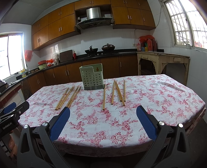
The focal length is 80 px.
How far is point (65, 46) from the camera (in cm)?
196.0
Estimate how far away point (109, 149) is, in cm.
15.7
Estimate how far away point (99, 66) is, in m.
0.493
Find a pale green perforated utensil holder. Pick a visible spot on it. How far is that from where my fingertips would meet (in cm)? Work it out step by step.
Where the fingertips would meet: pixel (104, 105), depth ≈ 12.9 cm
Pale green perforated utensil holder: pixel (92, 79), depth ≈ 46.3 cm
Forward = object depth − fingertip depth = 46.3 − 12.9 = 33.4 cm
Right of the fingertips ≈ -6.3 cm
Down from the fingertips ≈ -6.5 cm
Straight-line distance = √(forward² + right² + down²) = √(33.4² + (-6.3)² + (-6.5)²) = 34.6 cm
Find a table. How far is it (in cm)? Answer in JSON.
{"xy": [168, 97], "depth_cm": 29.3}
